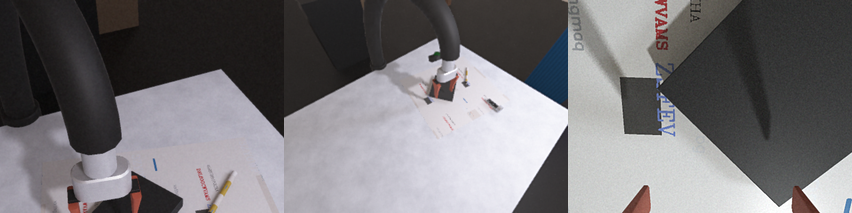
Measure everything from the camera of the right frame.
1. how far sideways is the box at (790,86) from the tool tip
4.2 centimetres to the right, approximately.
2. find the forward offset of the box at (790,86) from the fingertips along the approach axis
That'd be 3.0 centimetres.
